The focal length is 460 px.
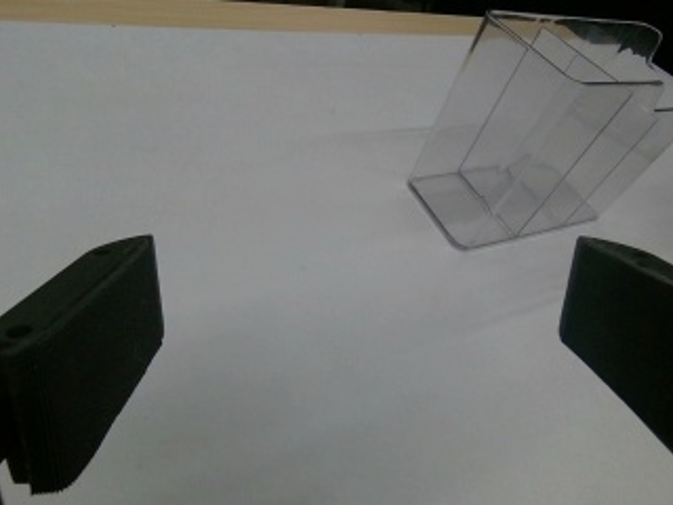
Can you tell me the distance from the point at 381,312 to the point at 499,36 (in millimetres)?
132

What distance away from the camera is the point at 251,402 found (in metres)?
0.169

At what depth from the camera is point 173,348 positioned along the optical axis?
0.174m

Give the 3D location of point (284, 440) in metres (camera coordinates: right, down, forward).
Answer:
(-0.019, 0.068, 0.163)

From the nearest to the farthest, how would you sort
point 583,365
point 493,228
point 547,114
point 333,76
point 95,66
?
point 547,114 < point 583,365 < point 493,228 < point 95,66 < point 333,76

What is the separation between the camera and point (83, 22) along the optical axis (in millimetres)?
330

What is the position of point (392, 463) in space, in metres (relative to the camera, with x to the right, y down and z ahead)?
(0.020, 0.078, 0.168)

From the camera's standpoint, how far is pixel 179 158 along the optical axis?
0.243 metres

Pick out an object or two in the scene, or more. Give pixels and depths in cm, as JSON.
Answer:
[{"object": "box", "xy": [543, 148], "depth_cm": 20.2}]

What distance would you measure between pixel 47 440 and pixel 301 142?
0.238 m

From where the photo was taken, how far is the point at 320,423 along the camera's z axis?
0.559 ft

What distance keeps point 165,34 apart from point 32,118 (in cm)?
12.8

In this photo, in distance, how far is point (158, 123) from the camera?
258 mm

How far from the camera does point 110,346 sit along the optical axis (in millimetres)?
77

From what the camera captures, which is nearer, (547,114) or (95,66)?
(547,114)

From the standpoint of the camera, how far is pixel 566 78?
0.176 metres

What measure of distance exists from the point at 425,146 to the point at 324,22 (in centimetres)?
25.5

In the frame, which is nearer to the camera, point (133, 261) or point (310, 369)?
point (133, 261)
